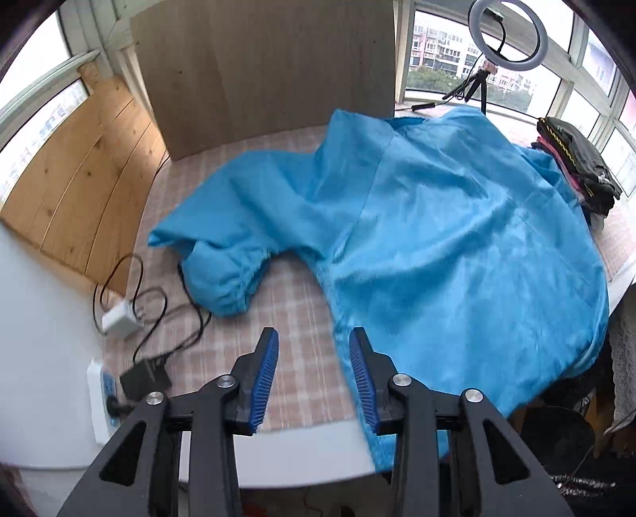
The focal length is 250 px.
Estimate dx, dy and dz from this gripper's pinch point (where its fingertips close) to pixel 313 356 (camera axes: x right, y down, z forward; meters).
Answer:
(-0.002, 0.067, 0.138)

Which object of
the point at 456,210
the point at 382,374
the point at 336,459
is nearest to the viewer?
the point at 382,374

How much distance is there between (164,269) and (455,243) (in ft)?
1.45

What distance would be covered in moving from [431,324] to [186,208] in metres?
0.39

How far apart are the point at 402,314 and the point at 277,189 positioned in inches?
9.74

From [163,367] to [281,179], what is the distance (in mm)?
320

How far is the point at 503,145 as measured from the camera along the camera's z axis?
0.37m

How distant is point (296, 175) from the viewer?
377mm

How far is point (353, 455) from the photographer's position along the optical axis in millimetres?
214

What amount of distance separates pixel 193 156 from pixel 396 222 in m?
0.45

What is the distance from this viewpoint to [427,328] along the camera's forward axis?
27.2cm

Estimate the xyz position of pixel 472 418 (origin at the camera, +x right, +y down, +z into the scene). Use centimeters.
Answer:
(4.7, 4.5, 5.2)

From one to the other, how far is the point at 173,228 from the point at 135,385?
0.23 m

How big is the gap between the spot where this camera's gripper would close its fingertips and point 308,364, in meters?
0.15

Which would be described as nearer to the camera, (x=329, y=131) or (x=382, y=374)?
(x=382, y=374)

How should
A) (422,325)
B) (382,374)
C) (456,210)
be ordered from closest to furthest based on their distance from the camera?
(382,374)
(422,325)
(456,210)

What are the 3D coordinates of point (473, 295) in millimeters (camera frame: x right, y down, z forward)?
(217, 37, 285)

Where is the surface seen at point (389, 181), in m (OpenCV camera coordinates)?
(0.123, -0.145, 0.375)

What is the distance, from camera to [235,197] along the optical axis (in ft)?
1.18

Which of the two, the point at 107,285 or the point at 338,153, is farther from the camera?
the point at 338,153

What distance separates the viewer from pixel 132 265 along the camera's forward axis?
339 mm

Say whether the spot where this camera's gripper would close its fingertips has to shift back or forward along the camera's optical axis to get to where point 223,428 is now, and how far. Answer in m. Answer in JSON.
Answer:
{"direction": "back", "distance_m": 0.076}

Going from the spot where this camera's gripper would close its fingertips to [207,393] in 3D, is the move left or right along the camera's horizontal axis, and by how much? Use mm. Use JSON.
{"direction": "left", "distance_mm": 35}

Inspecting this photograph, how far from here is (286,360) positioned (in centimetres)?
26.8

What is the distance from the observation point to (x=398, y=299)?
11.32 inches

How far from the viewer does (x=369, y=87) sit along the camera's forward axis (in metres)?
0.42

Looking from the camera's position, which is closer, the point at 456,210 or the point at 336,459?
the point at 336,459
